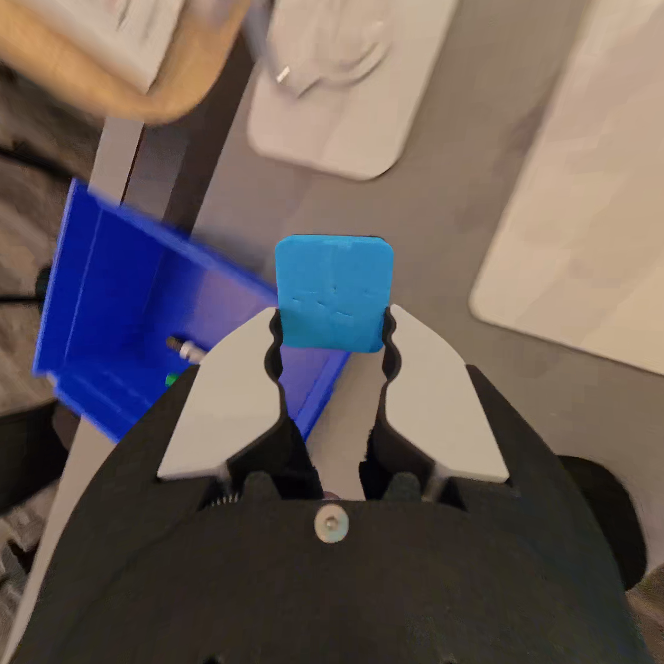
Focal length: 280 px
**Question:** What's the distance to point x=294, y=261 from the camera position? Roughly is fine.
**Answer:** ~12 centimetres

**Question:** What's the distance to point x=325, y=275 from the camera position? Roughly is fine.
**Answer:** ~12 centimetres

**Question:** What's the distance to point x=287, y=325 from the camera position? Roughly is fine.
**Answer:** ~13 centimetres

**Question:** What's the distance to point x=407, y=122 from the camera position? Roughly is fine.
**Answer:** ~26 centimetres

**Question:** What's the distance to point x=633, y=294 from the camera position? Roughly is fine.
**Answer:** ~22 centimetres

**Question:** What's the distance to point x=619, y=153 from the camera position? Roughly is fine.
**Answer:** ~22 centimetres

